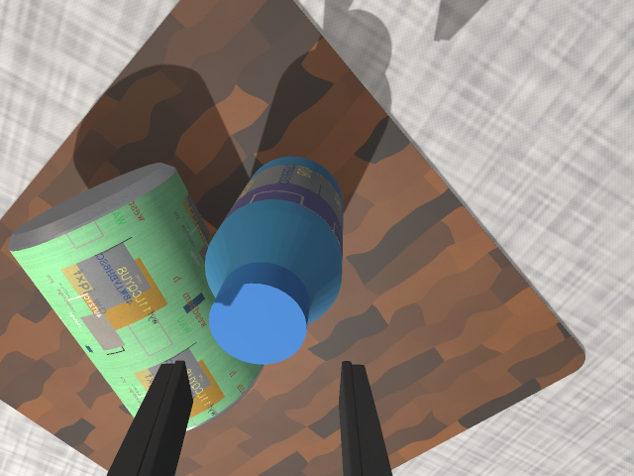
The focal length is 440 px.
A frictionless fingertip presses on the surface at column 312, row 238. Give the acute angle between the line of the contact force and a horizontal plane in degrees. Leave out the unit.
31

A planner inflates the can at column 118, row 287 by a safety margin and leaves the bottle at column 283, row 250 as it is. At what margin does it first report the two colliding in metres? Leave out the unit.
0.01

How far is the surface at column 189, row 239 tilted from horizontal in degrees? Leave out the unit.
76

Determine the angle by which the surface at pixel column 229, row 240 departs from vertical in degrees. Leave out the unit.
31

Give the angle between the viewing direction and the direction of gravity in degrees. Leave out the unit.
25

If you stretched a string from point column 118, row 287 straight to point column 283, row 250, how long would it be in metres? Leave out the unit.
0.07

